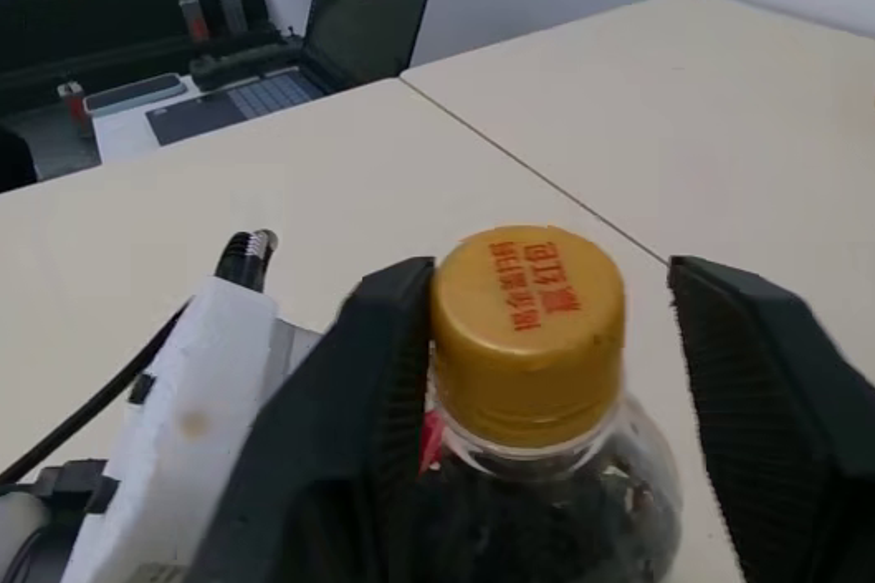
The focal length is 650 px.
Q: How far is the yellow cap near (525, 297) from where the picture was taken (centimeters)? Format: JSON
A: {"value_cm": 9}
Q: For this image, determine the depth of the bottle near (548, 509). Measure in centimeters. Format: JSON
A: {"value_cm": 10}
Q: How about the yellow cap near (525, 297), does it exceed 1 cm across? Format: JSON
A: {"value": true}
